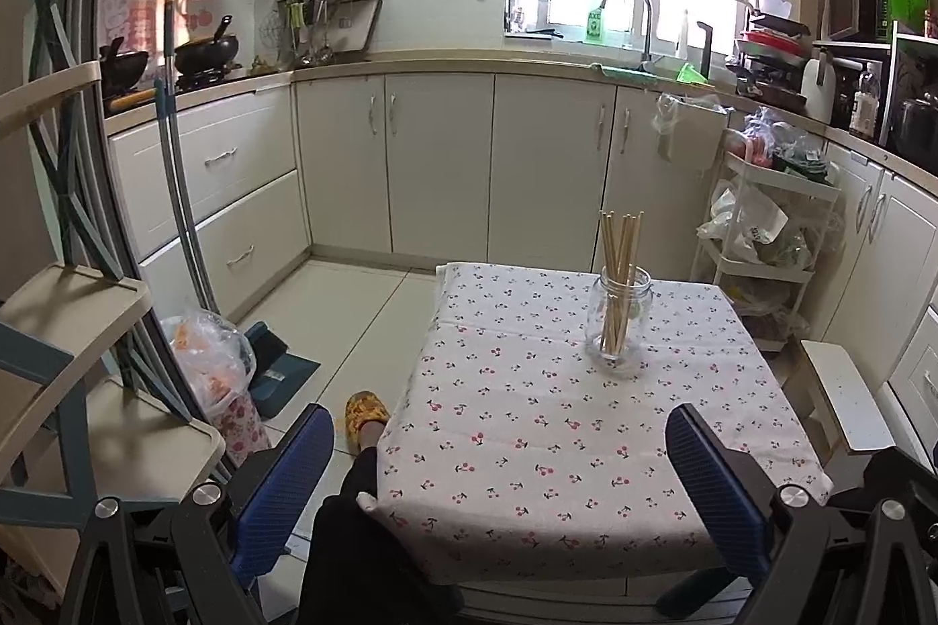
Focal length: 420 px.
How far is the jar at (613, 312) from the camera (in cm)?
57.3
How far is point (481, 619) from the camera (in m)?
0.573
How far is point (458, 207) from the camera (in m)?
1.420
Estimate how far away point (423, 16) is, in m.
1.536
